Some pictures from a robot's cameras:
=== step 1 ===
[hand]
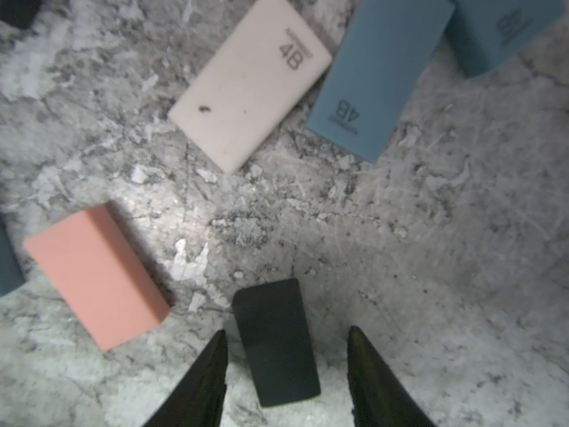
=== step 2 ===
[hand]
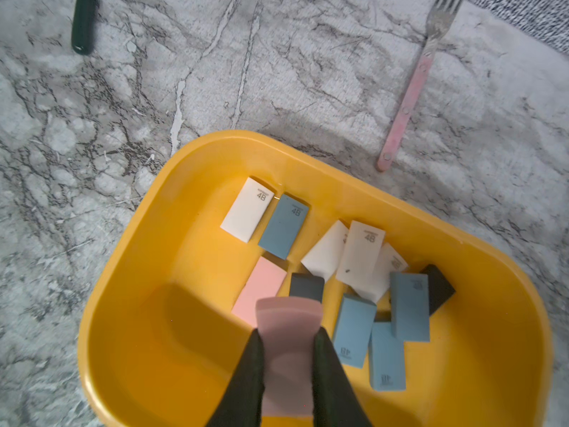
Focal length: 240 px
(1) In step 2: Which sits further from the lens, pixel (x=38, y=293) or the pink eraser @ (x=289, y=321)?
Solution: pixel (x=38, y=293)
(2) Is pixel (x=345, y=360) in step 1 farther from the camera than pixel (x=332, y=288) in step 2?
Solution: no
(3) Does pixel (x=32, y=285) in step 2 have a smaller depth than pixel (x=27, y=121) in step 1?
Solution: no
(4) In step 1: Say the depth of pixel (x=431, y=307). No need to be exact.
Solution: 97 millimeters
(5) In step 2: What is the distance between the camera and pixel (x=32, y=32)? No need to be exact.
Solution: 229 millimeters
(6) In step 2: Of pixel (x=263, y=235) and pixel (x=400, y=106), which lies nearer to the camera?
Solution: pixel (x=263, y=235)
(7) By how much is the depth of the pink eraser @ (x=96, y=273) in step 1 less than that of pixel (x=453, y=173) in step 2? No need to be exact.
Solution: 137 millimeters
